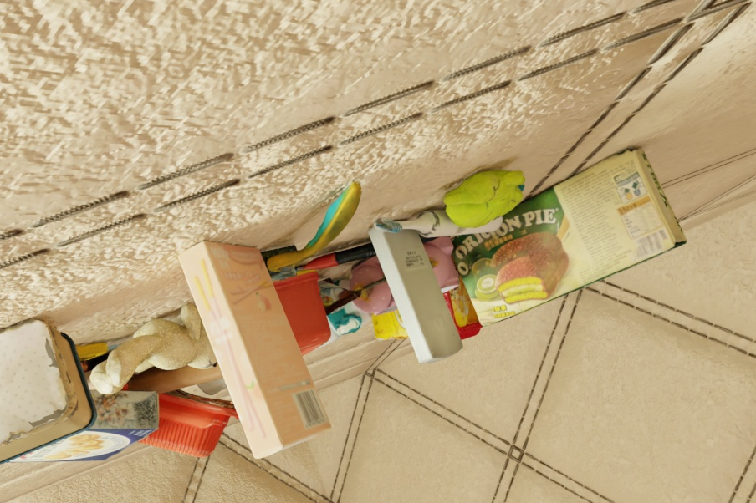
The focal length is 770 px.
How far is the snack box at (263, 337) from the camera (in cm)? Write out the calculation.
Edges: (211, 241), (292, 445)
True size across the line of sight ≈ 16.3 cm
Size in the image = sqrt((292 - 211)^2 + (445 - 241)^2) = 219 px
Depth = focal length * true size / size in the image = 770 * 16.3 / 219 = 57.3 cm
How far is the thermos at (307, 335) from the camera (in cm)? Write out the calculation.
Edges: (198, 385), (359, 313)
True size across the line of sight ≈ 20.9 cm
Size in the image = sqrt((359 - 198)^2 + (385 - 313)^2) = 176 px
Depth = focal length * true size / size in the image = 770 * 20.9 / 176 = 91.4 cm
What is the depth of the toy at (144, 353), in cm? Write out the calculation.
Edges: (88, 380), (207, 336)
True size across the line of sight ≈ 11.9 cm
Size in the image = sqrt((207 - 88)^2 + (380 - 336)^2) = 127 px
Depth = focal length * true size / size in the image = 770 * 11.9 / 127 = 72.1 cm
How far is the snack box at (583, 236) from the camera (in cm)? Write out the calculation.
Edges: (460, 281), (664, 192)
True size across the line of sight ≈ 25.1 cm
Size in the image = sqrt((664 - 460)^2 + (281 - 192)^2) = 223 px
Depth = focal length * true size / size in the image = 770 * 25.1 / 223 = 86.7 cm
